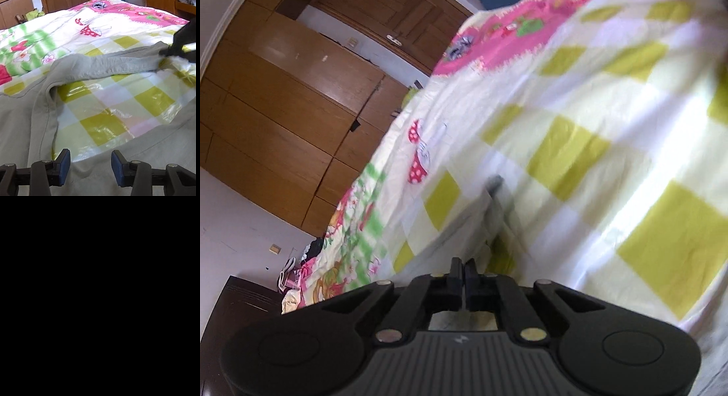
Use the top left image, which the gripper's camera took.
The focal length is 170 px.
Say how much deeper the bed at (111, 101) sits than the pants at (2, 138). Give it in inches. 2.2 inches
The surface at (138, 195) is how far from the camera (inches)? 2.4 inches
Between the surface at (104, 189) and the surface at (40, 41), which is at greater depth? The surface at (40, 41)
